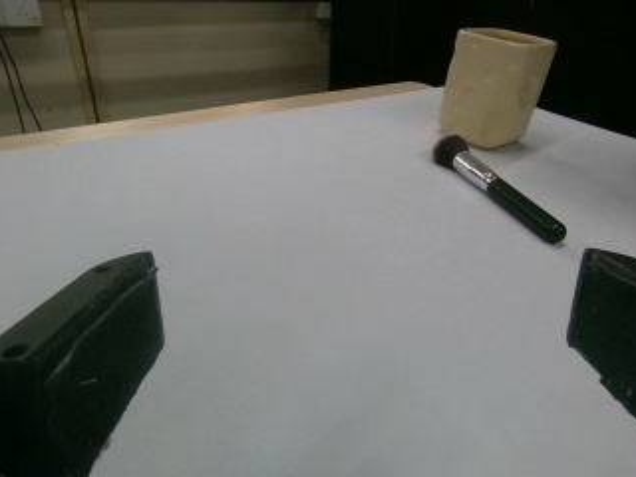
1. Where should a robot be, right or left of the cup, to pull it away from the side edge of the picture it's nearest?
left
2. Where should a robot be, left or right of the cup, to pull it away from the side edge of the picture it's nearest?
left
